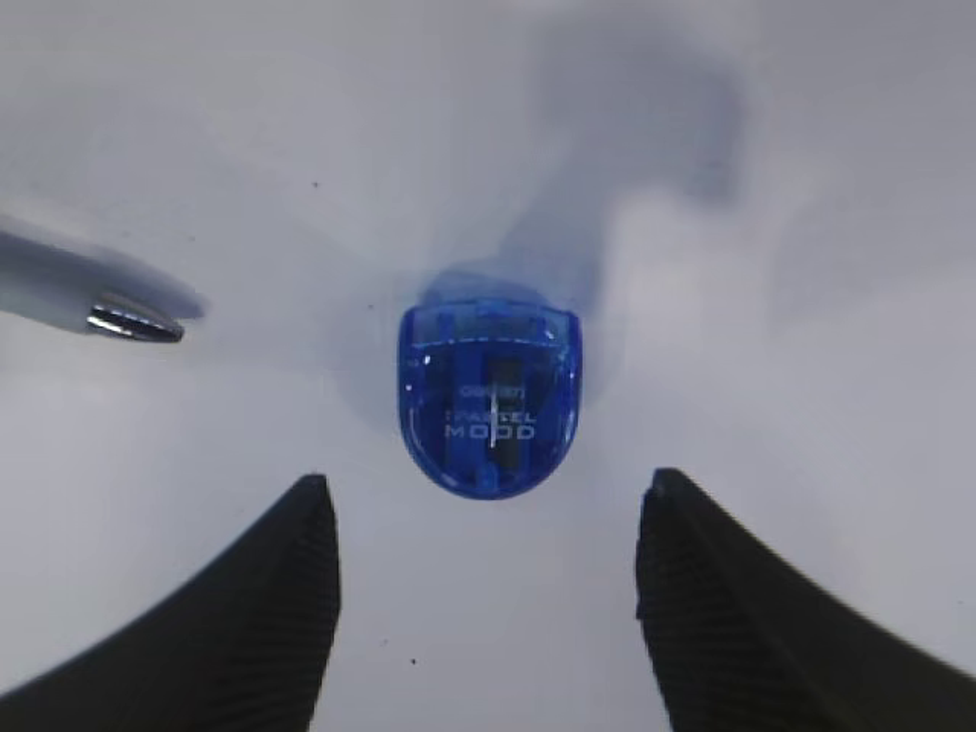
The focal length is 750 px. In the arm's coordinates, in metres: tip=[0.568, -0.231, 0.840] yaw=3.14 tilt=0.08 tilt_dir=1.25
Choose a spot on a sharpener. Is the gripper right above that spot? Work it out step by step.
Sharpener: pixel (493, 400)
Spot straight below the gripper: (485, 405)
Gap right in the picture ≈ 0.002 m
Gap up in the picture ≈ 0.000 m
Picture right, in the arm's axes = (cos(yaw), sin(yaw)) = (cos(3.14), sin(3.14)) = (-1.000, 0.002)
Picture up, in the arm's axes = (-sin(yaw), cos(yaw)) = (-0.002, -1.000)
Move = gap right × picture right + gap up × picture up = 0.002 × (-1.000, 0.002) + 0.000 × (-0.002, -1.000) = (-0.002, 0.000) m
New position = tip + move = (0.568, -0.231) + (-0.002, 0.000) = (0.566, -0.231) m
Length of the move = √((-0.002)² + 0.000²) = 0.002 m
Lined up (within 0.02 m)? 0.002 < 0.02, so yes
